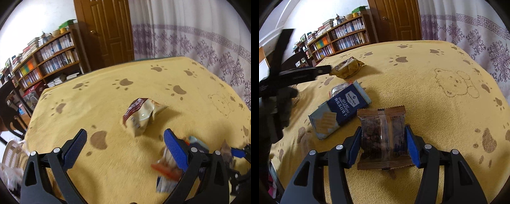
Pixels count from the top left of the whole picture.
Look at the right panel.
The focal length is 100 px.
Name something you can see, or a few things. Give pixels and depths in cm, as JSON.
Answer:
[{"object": "cracker box", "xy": [342, 108], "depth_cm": 15.1}, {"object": "snack packet", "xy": [383, 138], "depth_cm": 10.3}, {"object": "crumpled bag", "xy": [347, 69], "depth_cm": 23.1}, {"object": "table", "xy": [423, 75], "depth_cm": 19.4}]

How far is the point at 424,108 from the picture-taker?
0.463 ft

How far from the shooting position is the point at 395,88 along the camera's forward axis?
184mm

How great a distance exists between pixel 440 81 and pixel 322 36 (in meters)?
2.276

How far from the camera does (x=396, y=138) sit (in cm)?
10.2

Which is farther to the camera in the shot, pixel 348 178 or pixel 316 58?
pixel 316 58

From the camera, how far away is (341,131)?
0.476 feet

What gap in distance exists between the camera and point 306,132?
0.157 meters

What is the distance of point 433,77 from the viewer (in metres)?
0.184

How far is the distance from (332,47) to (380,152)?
2.102 m

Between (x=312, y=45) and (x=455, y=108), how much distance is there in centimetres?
274.6

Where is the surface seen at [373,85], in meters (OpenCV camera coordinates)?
(-0.021, -0.039, 0.205)

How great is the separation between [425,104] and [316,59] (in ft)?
8.876

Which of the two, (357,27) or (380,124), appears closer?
(380,124)

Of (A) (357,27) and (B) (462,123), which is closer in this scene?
(B) (462,123)

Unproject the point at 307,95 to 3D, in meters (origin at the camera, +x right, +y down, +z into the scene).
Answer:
(-0.266, -0.028, 0.259)

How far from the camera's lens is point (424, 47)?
12.36 inches

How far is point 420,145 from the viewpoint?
0.079m
